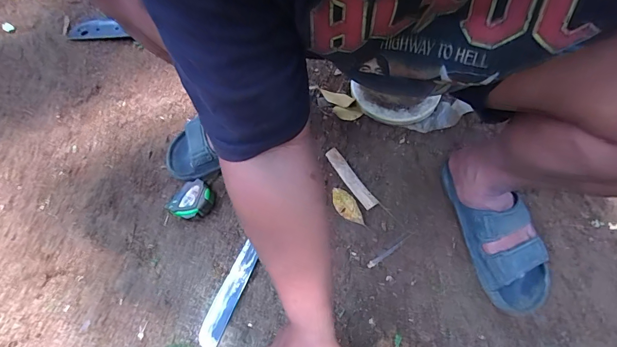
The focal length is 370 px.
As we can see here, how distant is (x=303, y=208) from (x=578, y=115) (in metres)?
0.284

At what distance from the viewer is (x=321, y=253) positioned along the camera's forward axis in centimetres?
38.9

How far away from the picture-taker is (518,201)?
2.054ft

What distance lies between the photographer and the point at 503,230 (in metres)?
0.606

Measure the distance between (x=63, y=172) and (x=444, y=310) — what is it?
0.779m

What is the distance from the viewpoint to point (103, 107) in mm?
825

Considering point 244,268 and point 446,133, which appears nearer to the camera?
point 244,268

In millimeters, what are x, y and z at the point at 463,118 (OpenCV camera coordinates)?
(330, -117, 780)

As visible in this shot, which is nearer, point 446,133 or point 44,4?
point 446,133

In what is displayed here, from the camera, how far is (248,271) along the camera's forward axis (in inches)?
25.10

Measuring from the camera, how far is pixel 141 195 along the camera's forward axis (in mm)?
728

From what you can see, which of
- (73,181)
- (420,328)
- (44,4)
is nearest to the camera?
(420,328)

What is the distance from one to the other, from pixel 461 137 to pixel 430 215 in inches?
7.91

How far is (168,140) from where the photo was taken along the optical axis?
0.784 meters

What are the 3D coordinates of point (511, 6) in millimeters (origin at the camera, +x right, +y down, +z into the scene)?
(132, -109, 238)

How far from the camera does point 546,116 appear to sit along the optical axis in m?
0.406

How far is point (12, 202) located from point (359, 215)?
0.679 meters

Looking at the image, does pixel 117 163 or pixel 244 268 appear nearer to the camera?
pixel 244 268

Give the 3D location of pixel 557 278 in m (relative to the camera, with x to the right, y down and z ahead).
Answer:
(0.431, 0.181, 0.635)

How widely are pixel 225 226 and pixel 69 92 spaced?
20.21 inches

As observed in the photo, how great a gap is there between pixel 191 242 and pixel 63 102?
0.472 meters

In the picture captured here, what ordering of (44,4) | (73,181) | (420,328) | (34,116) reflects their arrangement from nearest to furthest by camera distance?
1. (420,328)
2. (73,181)
3. (34,116)
4. (44,4)

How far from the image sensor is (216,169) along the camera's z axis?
729 millimetres
